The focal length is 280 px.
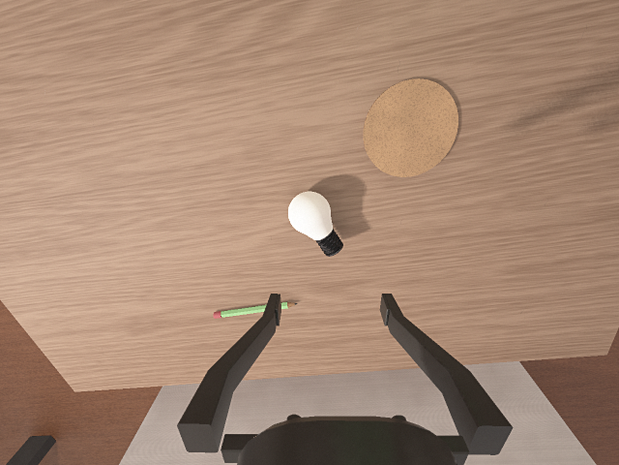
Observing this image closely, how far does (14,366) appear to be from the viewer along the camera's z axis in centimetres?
186.2

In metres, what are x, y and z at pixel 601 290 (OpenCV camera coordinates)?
(0.387, 0.076, 0.366)

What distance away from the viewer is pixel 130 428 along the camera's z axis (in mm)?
2129

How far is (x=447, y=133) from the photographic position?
28.6 cm

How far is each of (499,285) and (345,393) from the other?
18.06 inches

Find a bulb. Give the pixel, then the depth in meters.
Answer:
[314, 221], 0.289 meters

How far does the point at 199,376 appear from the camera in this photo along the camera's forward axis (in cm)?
47.8

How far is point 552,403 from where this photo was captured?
1.79m

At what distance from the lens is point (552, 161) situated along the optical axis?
29.7 centimetres

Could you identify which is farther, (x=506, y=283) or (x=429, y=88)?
(x=506, y=283)

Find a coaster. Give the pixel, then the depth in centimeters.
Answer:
(410, 128), 28.5 centimeters

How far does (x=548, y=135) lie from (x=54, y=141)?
53.7 cm

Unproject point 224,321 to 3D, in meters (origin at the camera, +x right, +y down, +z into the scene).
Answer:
(-0.129, 0.135, 0.419)

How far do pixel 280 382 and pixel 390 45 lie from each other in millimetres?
739

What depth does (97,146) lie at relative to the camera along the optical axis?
0.31 m

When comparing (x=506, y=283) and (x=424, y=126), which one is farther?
(x=506, y=283)

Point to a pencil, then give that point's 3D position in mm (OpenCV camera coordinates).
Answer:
[248, 310], at (-89, 112, 397)

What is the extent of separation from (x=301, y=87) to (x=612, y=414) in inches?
112.35

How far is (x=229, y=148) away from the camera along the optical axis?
1.004 ft

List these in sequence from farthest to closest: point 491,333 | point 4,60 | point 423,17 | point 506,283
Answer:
point 491,333, point 506,283, point 4,60, point 423,17
